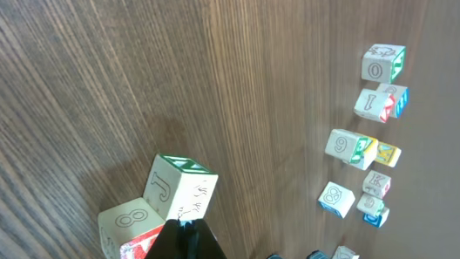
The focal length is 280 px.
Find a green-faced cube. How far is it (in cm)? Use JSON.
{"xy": [346, 146], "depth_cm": 30.7}
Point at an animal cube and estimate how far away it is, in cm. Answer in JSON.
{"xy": [384, 55], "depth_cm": 29.4}
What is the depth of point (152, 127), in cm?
16.6
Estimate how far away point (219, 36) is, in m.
0.17
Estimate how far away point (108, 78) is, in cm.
14.0
